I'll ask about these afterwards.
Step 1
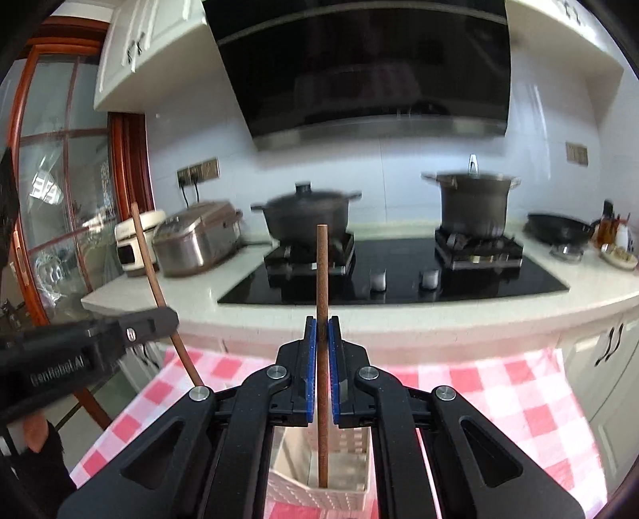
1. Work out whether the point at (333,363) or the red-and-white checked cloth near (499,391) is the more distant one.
red-and-white checked cloth near (499,391)
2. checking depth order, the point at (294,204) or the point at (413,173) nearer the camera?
point at (294,204)
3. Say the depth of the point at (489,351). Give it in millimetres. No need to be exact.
346
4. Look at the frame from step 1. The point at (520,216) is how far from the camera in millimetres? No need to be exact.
753
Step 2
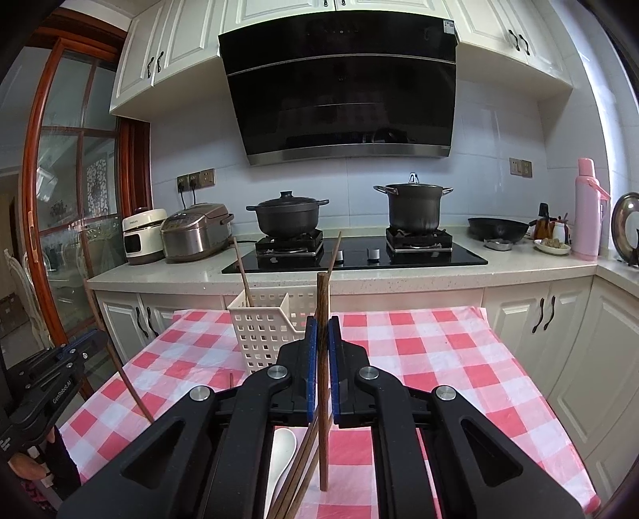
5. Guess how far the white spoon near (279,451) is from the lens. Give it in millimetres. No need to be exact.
233
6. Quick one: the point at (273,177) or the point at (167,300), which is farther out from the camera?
point at (273,177)
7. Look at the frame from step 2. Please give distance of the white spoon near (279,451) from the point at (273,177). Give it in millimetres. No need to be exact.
1119
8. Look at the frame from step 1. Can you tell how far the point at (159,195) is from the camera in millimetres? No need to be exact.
1086
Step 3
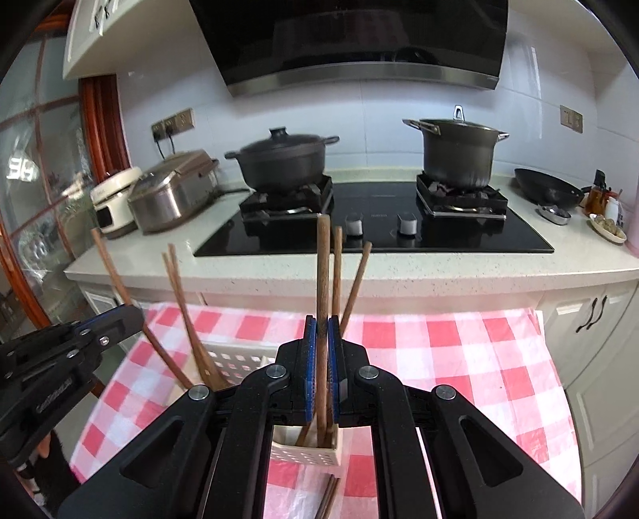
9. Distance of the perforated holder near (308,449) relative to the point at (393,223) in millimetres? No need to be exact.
454
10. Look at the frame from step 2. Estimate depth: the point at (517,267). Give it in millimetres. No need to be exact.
554
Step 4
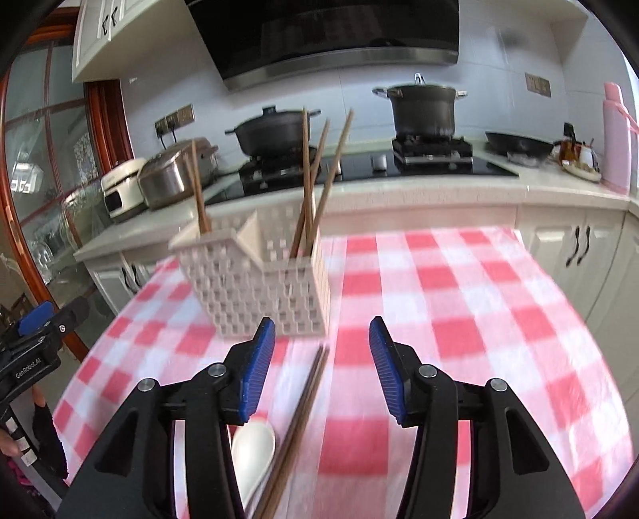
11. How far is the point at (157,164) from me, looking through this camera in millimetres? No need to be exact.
660
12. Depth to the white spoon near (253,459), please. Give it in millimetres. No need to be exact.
152
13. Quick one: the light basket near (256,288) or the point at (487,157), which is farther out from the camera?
point at (487,157)
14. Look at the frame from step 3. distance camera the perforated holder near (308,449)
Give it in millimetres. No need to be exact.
160
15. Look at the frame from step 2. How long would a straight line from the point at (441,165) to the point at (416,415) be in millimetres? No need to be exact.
1221
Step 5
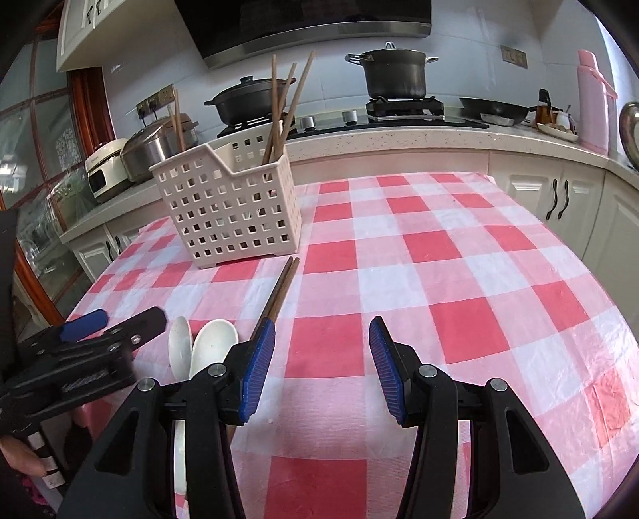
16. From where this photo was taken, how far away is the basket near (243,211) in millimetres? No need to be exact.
252
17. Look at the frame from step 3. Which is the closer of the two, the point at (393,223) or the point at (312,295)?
point at (312,295)
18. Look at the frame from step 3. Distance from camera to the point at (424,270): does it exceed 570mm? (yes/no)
no
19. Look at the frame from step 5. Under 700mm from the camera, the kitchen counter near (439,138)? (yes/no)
yes
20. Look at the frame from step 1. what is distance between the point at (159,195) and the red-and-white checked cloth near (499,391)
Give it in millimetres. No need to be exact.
1525
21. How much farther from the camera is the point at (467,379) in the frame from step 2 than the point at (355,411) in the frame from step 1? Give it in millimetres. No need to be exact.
262
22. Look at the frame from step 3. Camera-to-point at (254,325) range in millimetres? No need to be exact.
443
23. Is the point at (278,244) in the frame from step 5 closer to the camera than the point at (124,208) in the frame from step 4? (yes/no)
yes
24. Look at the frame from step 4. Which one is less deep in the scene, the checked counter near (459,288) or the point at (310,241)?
point at (310,241)
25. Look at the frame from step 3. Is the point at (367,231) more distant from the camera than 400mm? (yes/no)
yes
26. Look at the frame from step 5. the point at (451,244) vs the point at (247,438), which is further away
point at (451,244)
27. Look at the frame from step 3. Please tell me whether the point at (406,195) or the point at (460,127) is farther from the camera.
point at (406,195)
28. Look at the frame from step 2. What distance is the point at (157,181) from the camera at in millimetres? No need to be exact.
1199
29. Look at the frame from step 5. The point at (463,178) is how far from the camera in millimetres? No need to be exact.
413
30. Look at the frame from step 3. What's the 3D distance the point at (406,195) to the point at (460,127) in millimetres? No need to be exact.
270
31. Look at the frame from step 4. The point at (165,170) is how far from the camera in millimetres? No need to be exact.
673
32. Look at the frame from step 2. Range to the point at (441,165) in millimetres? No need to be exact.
1019
